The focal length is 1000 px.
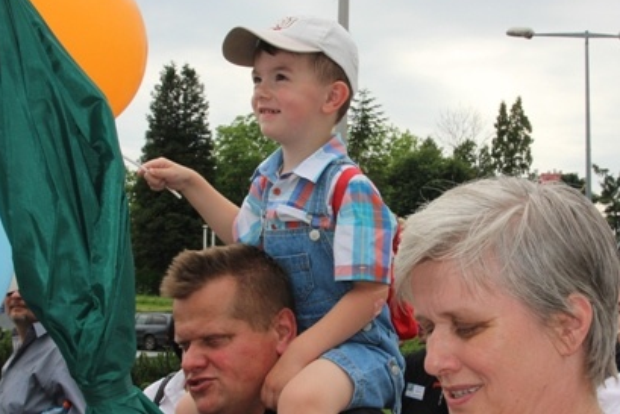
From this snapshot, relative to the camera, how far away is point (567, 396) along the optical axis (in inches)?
67.9

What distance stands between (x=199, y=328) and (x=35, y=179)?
65 cm

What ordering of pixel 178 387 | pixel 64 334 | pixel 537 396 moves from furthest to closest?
pixel 178 387, pixel 64 334, pixel 537 396

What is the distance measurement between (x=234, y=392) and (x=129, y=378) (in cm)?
40

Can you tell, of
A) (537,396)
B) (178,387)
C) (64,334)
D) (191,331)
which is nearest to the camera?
(537,396)

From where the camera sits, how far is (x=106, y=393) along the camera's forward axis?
2.26m

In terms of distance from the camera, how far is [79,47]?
9.22 ft

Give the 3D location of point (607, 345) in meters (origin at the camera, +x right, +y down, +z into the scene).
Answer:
(0.53, 0.25, 1.77)

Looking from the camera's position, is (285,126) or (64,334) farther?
(285,126)

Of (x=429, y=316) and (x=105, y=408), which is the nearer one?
(x=429, y=316)

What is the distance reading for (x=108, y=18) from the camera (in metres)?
2.89

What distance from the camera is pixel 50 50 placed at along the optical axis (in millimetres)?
2321

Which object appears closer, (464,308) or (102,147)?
(464,308)

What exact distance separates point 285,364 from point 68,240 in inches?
28.2

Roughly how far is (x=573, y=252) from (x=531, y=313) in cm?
13

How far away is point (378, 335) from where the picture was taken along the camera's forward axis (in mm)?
2854

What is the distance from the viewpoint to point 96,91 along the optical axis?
2.35m

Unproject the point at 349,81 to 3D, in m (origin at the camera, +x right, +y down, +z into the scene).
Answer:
(0.12, -0.38, 3.04)

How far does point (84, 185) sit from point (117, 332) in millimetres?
333

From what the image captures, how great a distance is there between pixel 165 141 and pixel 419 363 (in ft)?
226

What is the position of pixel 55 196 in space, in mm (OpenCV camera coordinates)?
(-553, -23, 2206)

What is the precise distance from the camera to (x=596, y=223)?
1.78m

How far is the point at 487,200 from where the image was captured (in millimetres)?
1801
